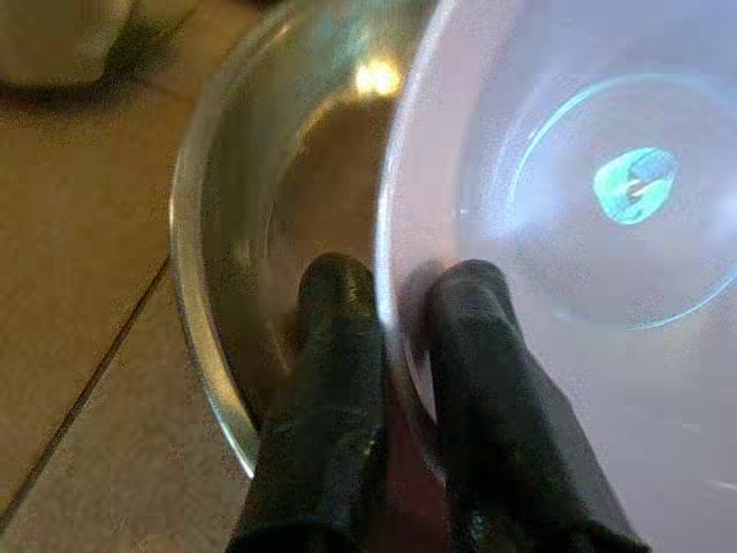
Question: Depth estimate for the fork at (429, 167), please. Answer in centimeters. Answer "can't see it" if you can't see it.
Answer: can't see it

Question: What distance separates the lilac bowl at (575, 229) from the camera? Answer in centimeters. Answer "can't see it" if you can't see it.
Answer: 11.6

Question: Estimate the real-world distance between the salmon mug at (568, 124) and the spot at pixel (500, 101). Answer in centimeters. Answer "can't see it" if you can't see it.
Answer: can't see it

